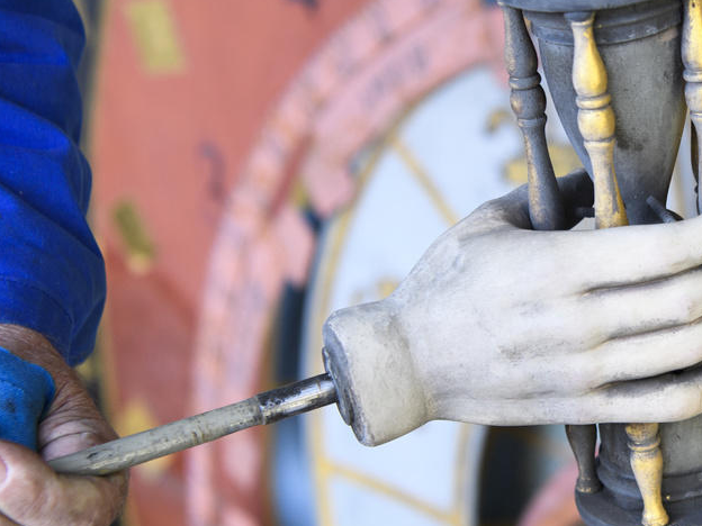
Q1. Quick question, how long is the gold turned column at (613, 217) in cm? Just the number.
A1. 21.9

Q2. How much distance separates the camera from the hourglass in cm? Just the number.
A2. 88.1

